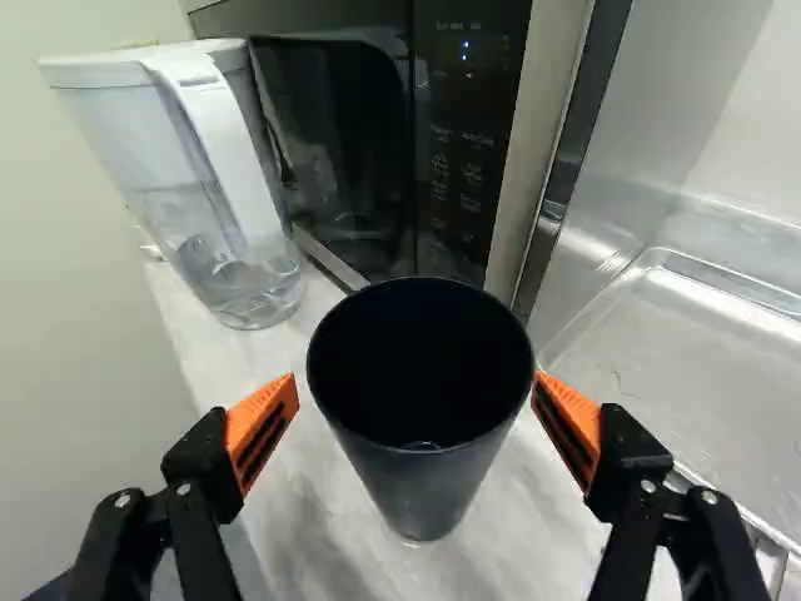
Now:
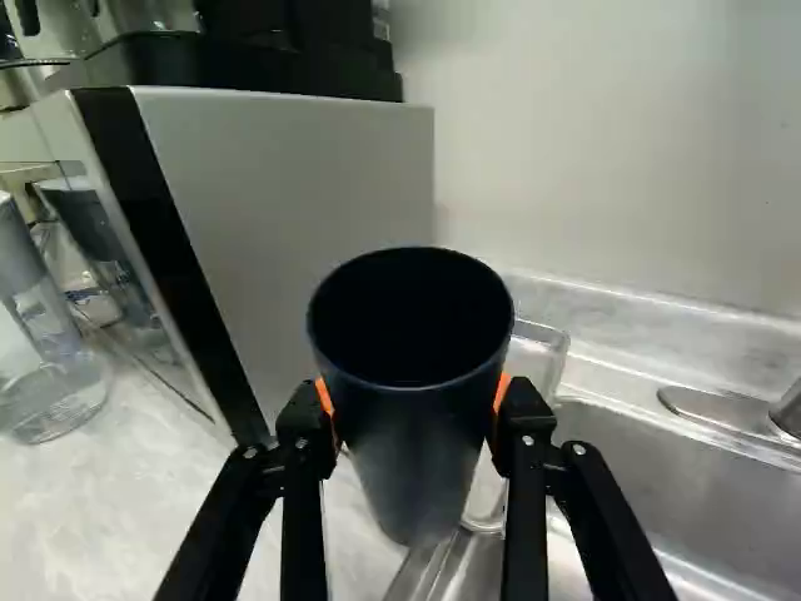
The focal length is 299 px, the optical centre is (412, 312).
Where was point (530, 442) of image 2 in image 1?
on the gripper
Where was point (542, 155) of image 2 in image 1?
out of view
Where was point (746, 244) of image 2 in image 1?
out of view
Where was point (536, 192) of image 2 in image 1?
out of view
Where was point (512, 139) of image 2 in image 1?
out of view
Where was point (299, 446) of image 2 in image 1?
on the gripper
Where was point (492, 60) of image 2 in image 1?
out of view
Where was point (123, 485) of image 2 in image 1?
hidden
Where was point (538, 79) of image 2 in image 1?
out of view
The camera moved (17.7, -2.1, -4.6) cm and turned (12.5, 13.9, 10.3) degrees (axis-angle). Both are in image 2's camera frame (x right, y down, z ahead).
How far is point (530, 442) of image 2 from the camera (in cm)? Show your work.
Match in image 1: it moves with the camera, so can't triangulate
Depth by eye ≈ 12.0 cm
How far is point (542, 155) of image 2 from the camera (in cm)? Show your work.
Match in image 1: out of view, so can't triangulate
Depth by eye ≈ 41.5 cm
